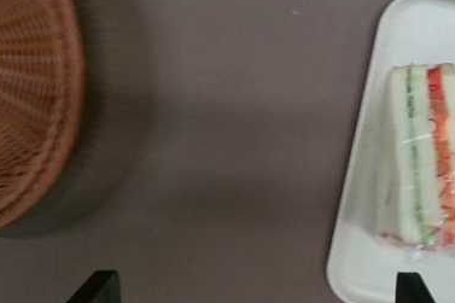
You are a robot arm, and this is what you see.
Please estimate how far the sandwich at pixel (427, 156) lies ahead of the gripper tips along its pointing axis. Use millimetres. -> Something like 153 mm.
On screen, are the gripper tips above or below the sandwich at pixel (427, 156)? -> In the photo, the gripper tips are below the sandwich at pixel (427, 156).
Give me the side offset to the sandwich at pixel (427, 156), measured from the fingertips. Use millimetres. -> Looks like 101 mm to the right.
